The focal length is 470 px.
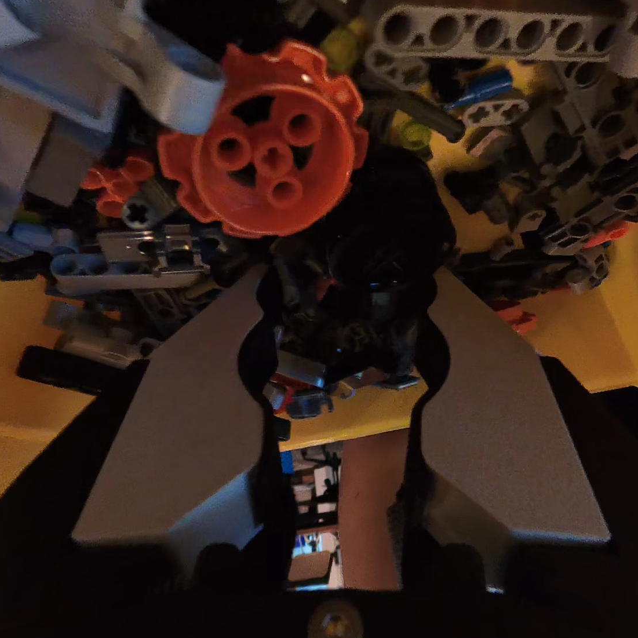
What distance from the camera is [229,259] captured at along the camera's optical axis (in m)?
0.130

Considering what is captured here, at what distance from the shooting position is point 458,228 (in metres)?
0.153

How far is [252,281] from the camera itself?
11.9 centimetres

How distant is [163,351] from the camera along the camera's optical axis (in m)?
0.098

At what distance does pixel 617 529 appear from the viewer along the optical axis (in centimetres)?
6.1

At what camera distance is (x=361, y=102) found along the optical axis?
0.258 ft

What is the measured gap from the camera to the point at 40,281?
147 mm

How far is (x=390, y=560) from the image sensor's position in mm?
296

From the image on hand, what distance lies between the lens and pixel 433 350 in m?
0.100

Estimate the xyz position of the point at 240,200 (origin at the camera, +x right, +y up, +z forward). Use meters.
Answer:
(-0.014, 0.023, 0.088)

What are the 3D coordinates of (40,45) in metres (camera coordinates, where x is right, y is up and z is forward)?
(-0.033, 0.033, 0.057)

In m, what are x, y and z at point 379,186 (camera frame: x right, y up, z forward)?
(0.014, 0.029, 0.099)
